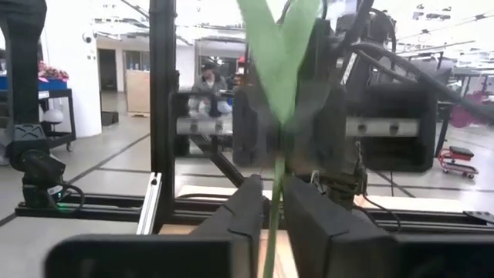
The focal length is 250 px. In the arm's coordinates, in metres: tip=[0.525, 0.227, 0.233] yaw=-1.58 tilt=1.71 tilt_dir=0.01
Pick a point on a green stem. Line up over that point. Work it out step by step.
Green stem: pixel (280, 163)
Where the gripper would land: below the picture
Gap right in the picture ≈ 0.005 m
Gap up in the picture ≈ 0.012 m
Picture right, in the arm's axes = (cos(yaw), sin(yaw)) = (cos(-1.58), sin(-1.58)) = (-0.009, -1.000)
Picture up, in the arm's axes = (-sin(yaw), cos(yaw)) = (1.000, -0.009)
Move = gap right × picture right + gap up × picture up = 0.005 × (-0.009, -1.000) + 0.012 × (1.000, -0.009) = (0.012, -0.005) m
New position = tip + move = (0.525, 0.227) + (0.012, -0.005) = (0.537, 0.222) m
Length of the move = √(0.012² + (-0.005)²) = 0.013 m
Lined up already (within 0.02 m)? 0.013 < 0.02, so yes
